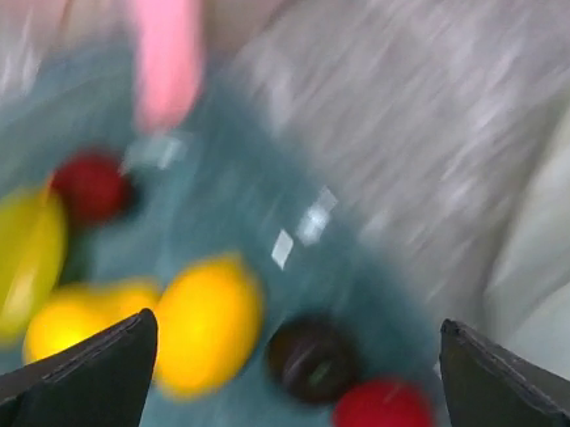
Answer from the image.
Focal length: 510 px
Operator: Suppose this picture is shown in an ordinary, unmirrored preview. Does the yellow lemon appear on the right or left side of the dark purple fruit at (311, 360)?
Robot: left
Operator: Which side edge of the image is the yellow lemon not nearer to than the dark purple fruit at (311, 360), left or right?
Robot: right
